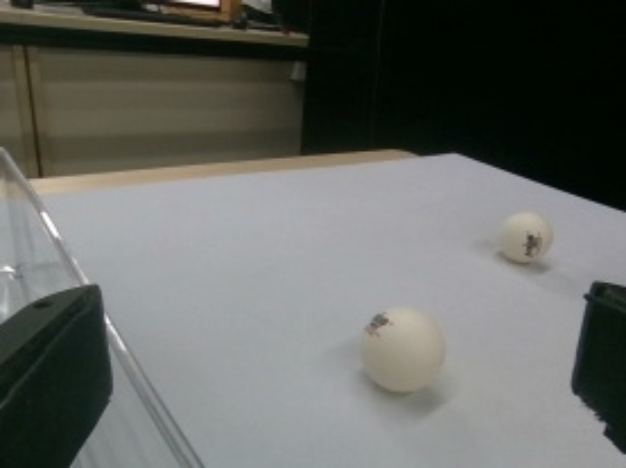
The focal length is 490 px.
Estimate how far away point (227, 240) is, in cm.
36.2
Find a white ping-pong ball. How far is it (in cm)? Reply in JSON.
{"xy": [403, 338], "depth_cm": 21.8}
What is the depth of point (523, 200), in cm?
54.4
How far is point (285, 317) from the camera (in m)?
0.283
